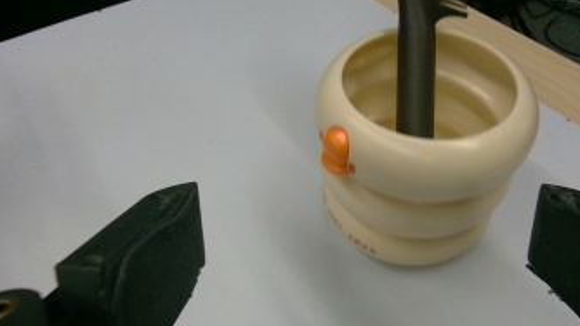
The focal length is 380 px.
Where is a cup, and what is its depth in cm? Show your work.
Position in the image: (415, 189)
Opposite edges: (323, 150), (531, 143)
Size in pixels = √((531 − 323)² + (150 − 143)²) = 208 px
Actual size ≈ 8.7 cm
Depth = focal length × actual size / size in pixels = 380 × 8.7 / 208 = 15.9 cm
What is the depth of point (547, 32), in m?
1.441
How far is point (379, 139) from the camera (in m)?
0.149
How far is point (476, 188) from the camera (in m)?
0.155
